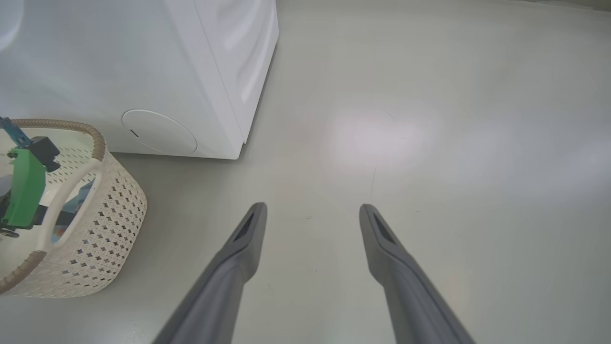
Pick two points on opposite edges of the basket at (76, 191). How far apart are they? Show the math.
True span ≈ 20.9 cm
Endpoints: (65, 297), (84, 124)
Span in pixels = √((84 − 65)² + (297 − 124)²) = 174 px
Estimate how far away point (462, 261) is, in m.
0.312
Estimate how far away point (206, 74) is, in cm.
27.1
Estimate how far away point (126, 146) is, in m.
0.384
